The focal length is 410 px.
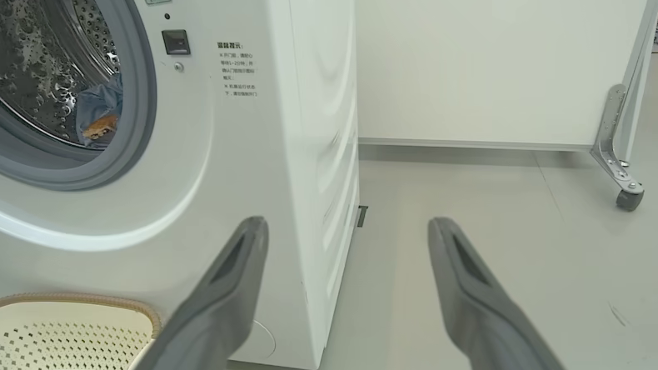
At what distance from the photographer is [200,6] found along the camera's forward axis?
0.308 m

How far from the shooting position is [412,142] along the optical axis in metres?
1.020

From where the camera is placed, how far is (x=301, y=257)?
43.5 cm

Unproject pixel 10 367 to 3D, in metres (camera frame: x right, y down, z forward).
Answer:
(-0.435, 0.248, 0.544)

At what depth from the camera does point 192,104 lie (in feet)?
1.215

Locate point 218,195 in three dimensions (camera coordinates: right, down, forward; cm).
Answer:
(-10.8, 1.0, 40.2)

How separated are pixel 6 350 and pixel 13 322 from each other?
40 mm

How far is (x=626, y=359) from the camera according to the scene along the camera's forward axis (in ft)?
1.848

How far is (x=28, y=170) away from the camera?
0.457 meters

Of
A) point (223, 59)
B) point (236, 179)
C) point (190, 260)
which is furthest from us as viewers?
point (190, 260)

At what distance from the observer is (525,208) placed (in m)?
0.875

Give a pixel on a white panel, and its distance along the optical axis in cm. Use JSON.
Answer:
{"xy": [491, 17], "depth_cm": 82.9}

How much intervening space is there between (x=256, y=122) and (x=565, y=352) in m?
0.544

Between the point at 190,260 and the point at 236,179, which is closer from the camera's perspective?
the point at 236,179

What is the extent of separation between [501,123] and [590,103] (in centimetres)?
18.6

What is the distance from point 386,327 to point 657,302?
0.443 m

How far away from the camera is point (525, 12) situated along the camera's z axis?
0.812 metres

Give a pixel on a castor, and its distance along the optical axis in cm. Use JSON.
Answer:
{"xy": [630, 197], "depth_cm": 83.5}

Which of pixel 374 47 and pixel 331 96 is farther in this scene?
pixel 374 47
